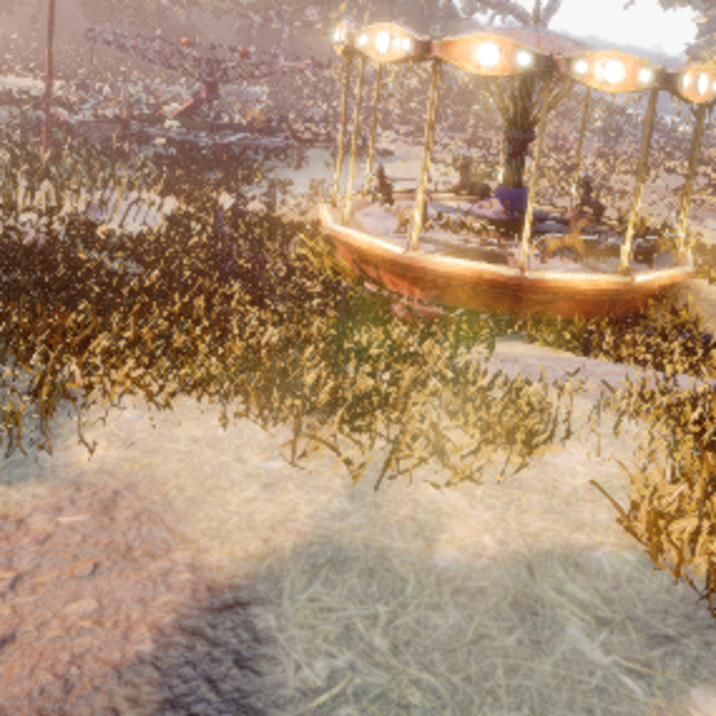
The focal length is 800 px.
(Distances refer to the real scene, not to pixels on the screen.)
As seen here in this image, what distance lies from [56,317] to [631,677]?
730 cm

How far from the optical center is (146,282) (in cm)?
1548

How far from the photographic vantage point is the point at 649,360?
39.7 feet

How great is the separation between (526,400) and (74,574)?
14.6 ft

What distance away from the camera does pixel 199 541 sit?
597 cm

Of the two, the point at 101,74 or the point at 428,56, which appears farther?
the point at 101,74

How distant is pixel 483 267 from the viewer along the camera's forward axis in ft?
43.4

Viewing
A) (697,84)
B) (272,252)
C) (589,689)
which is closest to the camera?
(589,689)

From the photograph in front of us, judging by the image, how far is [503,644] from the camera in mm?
5154

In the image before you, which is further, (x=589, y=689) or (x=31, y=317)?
(x=31, y=317)

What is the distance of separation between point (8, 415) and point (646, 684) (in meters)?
5.23

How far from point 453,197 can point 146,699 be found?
16535mm

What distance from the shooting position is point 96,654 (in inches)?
196

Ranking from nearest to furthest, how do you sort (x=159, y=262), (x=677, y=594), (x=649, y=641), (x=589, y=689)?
(x=589, y=689) → (x=649, y=641) → (x=677, y=594) → (x=159, y=262)

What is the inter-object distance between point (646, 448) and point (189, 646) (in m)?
4.43

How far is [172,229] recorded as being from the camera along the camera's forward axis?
1904 centimetres

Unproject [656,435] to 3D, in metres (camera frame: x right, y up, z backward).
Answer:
(3.07, -0.77, -8.10)

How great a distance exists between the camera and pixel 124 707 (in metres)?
4.65

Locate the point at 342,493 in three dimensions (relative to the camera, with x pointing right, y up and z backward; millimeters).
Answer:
(-62, -988, -6619)

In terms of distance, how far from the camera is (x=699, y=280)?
51.4ft

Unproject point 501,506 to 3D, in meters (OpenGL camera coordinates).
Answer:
(1.17, -1.12, -6.57)

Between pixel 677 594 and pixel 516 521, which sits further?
pixel 516 521

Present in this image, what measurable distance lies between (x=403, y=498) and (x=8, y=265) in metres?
9.58
